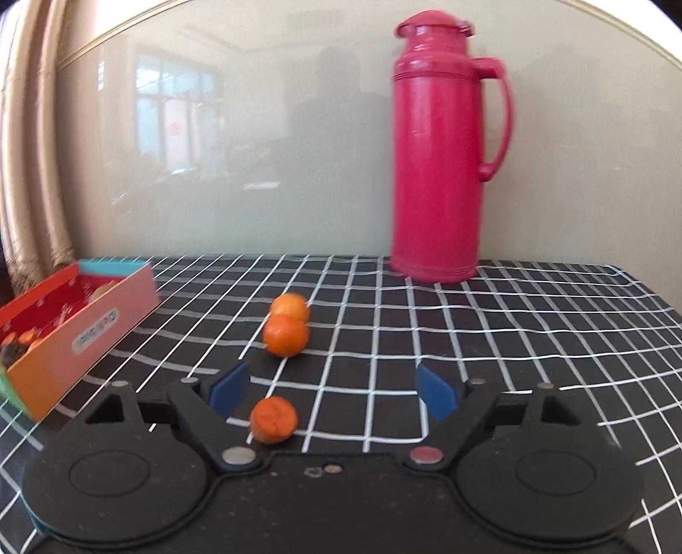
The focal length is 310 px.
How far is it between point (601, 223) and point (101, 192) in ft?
3.415

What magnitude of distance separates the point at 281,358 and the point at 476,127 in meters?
0.348

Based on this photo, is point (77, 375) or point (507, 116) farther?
point (507, 116)

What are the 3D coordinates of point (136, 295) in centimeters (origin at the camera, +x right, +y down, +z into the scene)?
(-22.8, 0.6, 31.5)

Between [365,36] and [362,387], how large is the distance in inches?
19.62

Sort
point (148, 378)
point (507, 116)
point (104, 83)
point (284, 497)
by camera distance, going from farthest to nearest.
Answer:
point (104, 83) → point (507, 116) → point (148, 378) → point (284, 497)

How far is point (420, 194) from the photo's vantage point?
1.244ft

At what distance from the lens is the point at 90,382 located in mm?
219

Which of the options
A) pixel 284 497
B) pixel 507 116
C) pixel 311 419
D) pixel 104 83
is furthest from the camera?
pixel 104 83

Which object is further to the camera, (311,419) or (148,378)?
(148,378)

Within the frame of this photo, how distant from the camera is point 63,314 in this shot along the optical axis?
1.068ft

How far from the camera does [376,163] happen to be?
1.537 feet

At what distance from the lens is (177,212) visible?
547mm

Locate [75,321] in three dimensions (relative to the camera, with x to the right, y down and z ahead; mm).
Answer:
(-239, 29, 219)

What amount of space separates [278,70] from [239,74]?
70 millimetres

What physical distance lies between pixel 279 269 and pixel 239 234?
149 mm

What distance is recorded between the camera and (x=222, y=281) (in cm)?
42.2

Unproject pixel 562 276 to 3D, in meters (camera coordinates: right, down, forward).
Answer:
(0.359, -0.020, 0.405)

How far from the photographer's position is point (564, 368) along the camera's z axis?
0.740 feet

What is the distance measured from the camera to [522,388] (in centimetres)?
21.3

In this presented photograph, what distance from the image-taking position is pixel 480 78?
0.301 m

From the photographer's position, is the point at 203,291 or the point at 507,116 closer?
the point at 507,116

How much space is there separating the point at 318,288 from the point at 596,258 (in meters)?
0.534
